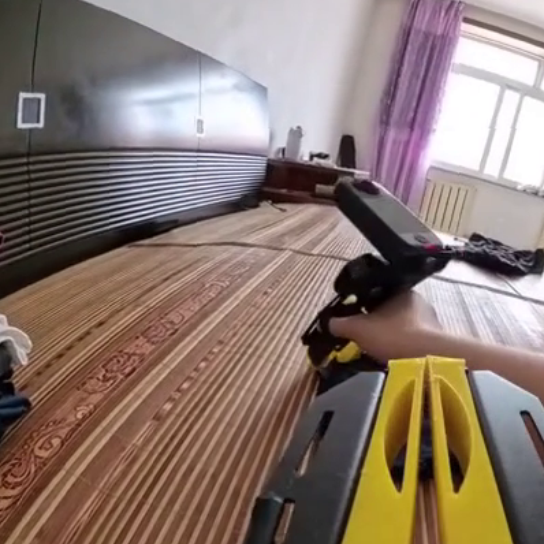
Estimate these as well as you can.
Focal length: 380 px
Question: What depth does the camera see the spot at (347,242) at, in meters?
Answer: Around 1.520 m

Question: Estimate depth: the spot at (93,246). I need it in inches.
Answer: Around 49.9 in

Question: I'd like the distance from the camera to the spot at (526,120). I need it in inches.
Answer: Around 183.0 in

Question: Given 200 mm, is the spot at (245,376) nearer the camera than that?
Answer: No

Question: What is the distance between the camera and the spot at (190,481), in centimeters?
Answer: Around 36.1 cm

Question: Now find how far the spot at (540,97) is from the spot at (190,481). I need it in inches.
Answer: Around 249.1 in

